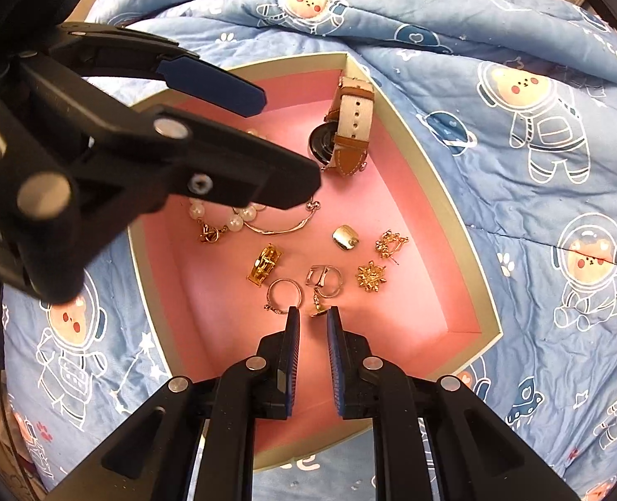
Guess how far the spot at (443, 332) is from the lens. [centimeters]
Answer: ~14.4 cm
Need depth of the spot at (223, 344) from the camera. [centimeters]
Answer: ~13.0 cm
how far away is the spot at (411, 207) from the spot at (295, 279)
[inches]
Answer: ~3.2 in
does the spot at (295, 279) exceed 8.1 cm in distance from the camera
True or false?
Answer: True
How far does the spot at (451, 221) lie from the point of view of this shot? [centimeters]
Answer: ~11.6 cm
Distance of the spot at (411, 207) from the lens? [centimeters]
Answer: ~14.5 cm
